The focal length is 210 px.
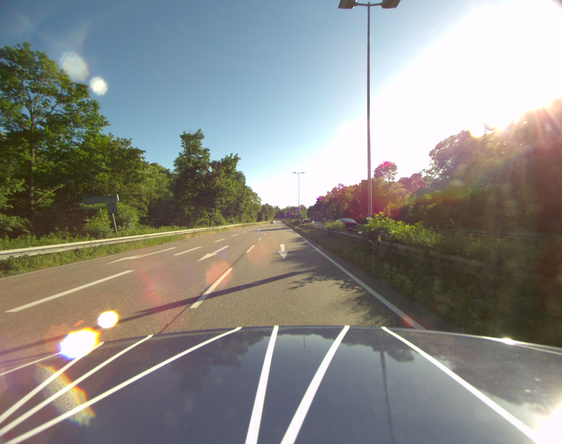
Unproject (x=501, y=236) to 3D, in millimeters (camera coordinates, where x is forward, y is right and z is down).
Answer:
(12867, 13226, 849)

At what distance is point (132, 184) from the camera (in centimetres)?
2913

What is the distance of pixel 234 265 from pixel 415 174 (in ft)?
267

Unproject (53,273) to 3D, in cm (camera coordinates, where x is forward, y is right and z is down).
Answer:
(726, -810, 184)

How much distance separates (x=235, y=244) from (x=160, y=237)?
5537 mm

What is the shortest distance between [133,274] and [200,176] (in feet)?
84.3

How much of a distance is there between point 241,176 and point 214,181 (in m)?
34.9

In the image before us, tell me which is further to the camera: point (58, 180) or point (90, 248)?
point (58, 180)

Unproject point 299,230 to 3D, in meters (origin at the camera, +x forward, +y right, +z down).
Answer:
(25.33, 2.20, 1.08)

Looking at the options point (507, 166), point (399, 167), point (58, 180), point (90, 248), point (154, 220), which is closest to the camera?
point (90, 248)

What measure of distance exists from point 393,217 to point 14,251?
34.7 meters

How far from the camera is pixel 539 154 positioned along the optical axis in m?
12.3

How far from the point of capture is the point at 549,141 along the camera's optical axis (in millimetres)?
11153

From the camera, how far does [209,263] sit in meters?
8.36

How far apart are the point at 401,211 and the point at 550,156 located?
17550 mm

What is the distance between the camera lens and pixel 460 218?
754 inches

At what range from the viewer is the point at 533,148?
12589 millimetres

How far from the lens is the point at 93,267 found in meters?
8.08

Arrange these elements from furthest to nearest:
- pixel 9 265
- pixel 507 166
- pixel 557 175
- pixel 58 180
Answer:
pixel 58 180, pixel 507 166, pixel 557 175, pixel 9 265

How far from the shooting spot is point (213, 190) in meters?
28.8

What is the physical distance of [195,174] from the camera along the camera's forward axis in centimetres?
2674

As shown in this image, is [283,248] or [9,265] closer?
[9,265]

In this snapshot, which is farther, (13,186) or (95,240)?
(13,186)
